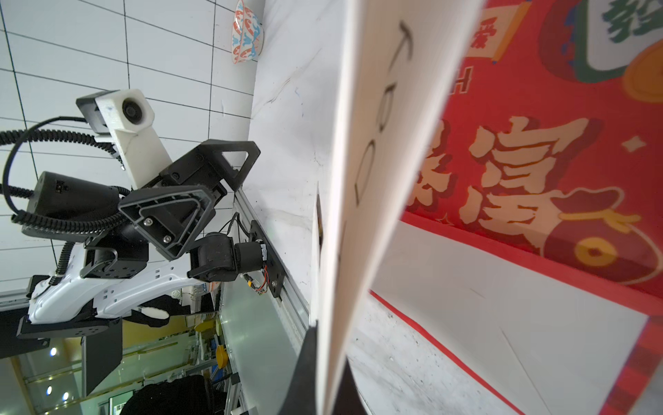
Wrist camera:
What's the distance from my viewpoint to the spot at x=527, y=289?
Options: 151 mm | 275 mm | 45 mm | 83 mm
151 mm
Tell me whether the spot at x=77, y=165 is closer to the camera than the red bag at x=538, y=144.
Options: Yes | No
No
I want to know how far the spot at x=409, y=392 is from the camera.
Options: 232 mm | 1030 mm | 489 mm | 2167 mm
232 mm
